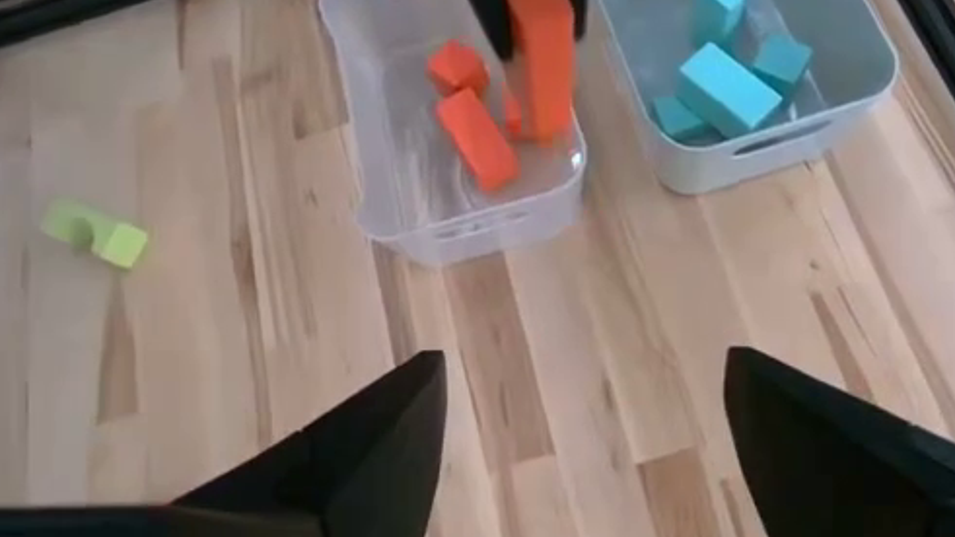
In a frame centered on the red-orange rectangular block at <485, 148> with image x pointing right, is the x coordinate of the cyan block at <726, 96> negative or positive? positive
If the photo were rotated 90 degrees clockwise, would the red-orange rectangular block at <485, 148> appear below or above the cyan block at <726, 96>? above
